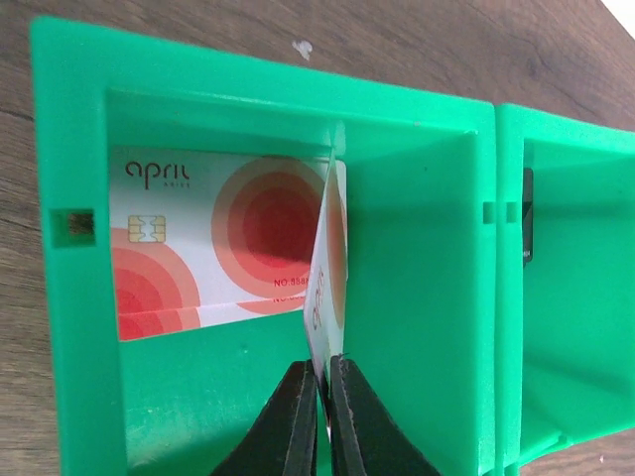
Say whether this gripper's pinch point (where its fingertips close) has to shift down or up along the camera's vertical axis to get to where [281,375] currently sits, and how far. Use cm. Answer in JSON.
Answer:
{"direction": "down", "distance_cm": 2.5}

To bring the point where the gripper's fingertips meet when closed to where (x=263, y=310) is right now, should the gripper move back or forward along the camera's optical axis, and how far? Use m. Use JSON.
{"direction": "forward", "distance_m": 0.053}

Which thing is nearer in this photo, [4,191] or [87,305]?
[87,305]

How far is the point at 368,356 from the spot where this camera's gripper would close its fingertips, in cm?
8.0

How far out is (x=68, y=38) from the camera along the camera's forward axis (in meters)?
0.07

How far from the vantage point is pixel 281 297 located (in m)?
0.15

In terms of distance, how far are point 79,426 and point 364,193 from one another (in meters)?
0.12

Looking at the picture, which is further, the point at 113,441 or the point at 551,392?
the point at 551,392

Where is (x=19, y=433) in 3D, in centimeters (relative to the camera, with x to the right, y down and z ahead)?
(-10.0, 6.4, 12.7)

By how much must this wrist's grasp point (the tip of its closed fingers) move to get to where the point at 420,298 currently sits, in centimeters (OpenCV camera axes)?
(3.6, -1.4, 4.7)

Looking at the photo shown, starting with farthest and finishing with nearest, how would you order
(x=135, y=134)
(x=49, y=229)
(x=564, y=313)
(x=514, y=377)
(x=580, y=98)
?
(x=580, y=98)
(x=564, y=313)
(x=514, y=377)
(x=135, y=134)
(x=49, y=229)

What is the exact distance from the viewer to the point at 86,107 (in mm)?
71

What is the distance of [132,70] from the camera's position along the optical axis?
0.07 m

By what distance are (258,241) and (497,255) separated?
0.08 meters

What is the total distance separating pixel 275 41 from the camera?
6.55 inches

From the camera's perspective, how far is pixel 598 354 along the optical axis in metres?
0.20

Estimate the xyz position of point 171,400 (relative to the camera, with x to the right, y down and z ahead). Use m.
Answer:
(-0.058, 0.061, 0.148)

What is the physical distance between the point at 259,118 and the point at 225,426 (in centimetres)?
12.7

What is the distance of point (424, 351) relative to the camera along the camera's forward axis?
14.3 centimetres

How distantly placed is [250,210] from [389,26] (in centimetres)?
12.8

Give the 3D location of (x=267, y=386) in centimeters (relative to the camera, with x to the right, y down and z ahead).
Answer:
(-2.4, 6.3, 16.8)

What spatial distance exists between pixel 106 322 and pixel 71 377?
0.036 feet

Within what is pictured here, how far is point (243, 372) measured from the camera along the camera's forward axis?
162 millimetres

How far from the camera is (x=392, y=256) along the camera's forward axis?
0.15 meters

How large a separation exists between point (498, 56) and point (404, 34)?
8.0 cm

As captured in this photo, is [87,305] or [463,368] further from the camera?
[463,368]

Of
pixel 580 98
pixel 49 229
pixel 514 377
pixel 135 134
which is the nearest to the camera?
pixel 49 229
